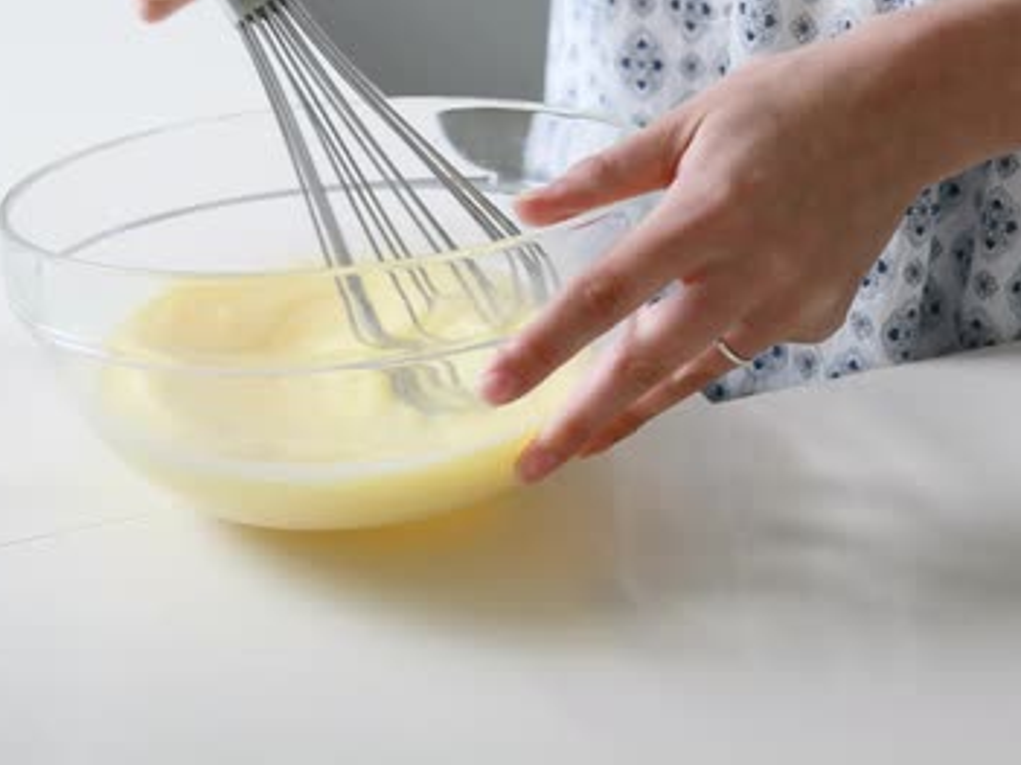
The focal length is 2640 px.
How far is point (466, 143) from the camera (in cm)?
108.9
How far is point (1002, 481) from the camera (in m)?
0.96
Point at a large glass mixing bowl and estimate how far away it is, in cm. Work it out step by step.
Location: (274, 321)
Edge pixels: (13, 303), (577, 362)
Apparent span = sqrt((577 - 13)^2 + (362 - 303)^2) = 567 px
Actual span ≈ 20.0 cm
Depth = focal length * actual span / apparent span = 2640 * 20.0 / 567 = 93.1 cm
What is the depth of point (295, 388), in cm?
92.4
